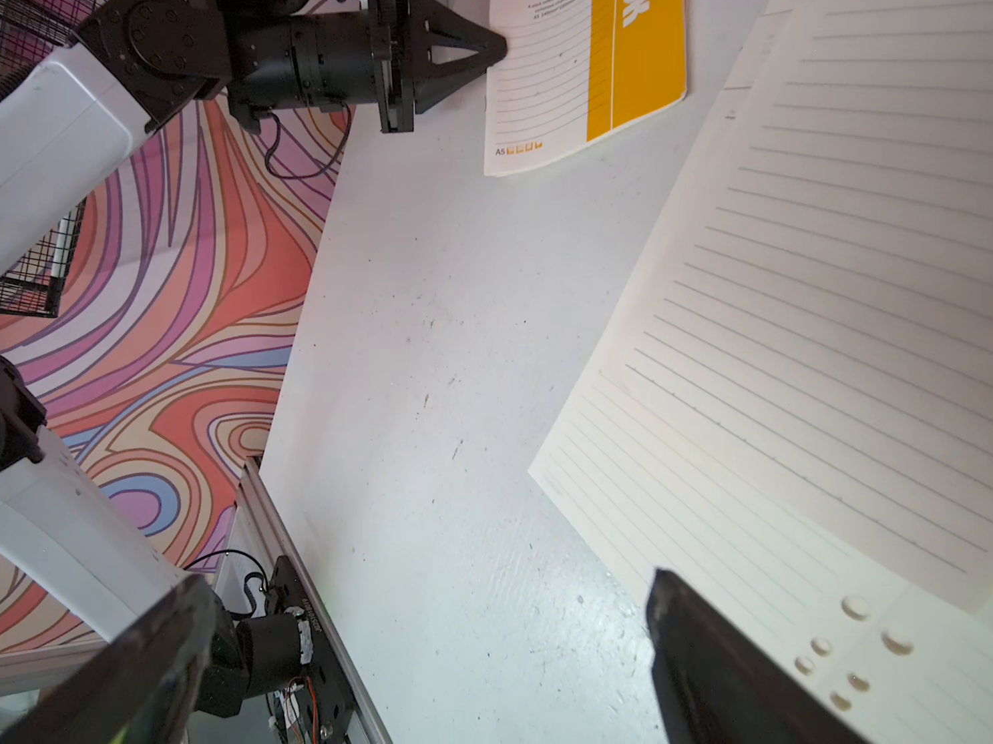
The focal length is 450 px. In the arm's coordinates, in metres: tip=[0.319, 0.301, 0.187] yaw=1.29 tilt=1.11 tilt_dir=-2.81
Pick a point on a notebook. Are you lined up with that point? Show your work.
Notebook: pixel (821, 436)
Going straight down, the gripper lands at: (728, 563)
Error right in the picture ≈ 0.044 m
Error up in the picture ≈ 0.046 m
Picture right, in the arm's axes = (cos(yaw), sin(yaw)) = (cos(1.29), sin(1.29)) = (0.277, 0.961)
Picture up, in the arm's axes = (-sin(yaw), cos(yaw)) = (-0.961, 0.277)
Move = error right · picture right + error up · picture up = 0.044 · (0.277, 0.961) + 0.046 · (-0.961, 0.277) = (-0.032, 0.055) m
New position = tip + move = (0.319, 0.301) + (-0.032, 0.055) = (0.287, 0.356) m
Length of the move = √((-0.032)² + 0.055²) = 0.064 m
Lined up (within 0.02 m)? 0.064 ≥ 0.02, so no
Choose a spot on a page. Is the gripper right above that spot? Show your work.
Page: pixel (589, 3)
Going straight down, the gripper lands at: (728, 563)
Error right in the picture ≈ -0.016 m
Error up in the picture ≈ 0.340 m
Picture right, in the arm's axes = (cos(yaw), sin(yaw)) = (cos(1.29), sin(1.29)) = (0.277, 0.961)
Picture up, in the arm's axes = (-sin(yaw), cos(yaw)) = (-0.961, 0.277)
Move = error right · picture right + error up · picture up = -0.016 · (0.277, 0.961) + 0.340 · (-0.961, 0.277) = (-0.331, 0.079) m
New position = tip + move = (0.319, 0.301) + (-0.331, 0.079) = (-0.012, 0.380) m
Length of the move = √((-0.331)² + 0.079²) = 0.340 m
Lined up (within 0.02 m)? 0.340 ≥ 0.02, so no
